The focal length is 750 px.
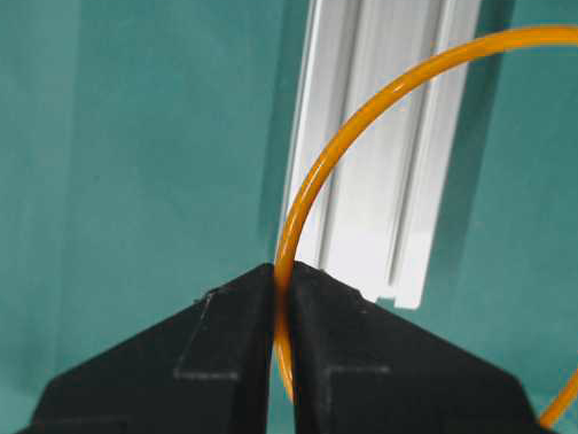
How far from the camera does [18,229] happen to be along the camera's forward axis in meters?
0.333

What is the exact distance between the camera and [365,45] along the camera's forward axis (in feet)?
0.937

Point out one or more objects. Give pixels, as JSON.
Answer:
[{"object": "rubber", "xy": [409, 82]}]

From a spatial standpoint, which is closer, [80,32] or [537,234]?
[80,32]

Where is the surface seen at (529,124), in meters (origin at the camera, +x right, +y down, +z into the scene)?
(0.106, -0.041, 0.333)

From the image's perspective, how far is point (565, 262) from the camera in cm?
35.8

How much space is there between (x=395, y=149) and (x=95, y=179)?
131mm

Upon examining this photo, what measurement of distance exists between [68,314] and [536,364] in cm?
23.3

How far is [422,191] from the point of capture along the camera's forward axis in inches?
12.27

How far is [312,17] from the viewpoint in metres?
0.288

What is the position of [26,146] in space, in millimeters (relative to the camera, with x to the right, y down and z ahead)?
(-111, -30, 315)

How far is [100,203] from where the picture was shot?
13.10 inches

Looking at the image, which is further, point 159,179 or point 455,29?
point 159,179

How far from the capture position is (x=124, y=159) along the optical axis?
325 mm

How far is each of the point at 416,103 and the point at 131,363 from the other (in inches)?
9.03

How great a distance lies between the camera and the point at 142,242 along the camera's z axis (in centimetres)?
34.2

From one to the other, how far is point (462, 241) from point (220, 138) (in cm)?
12.4
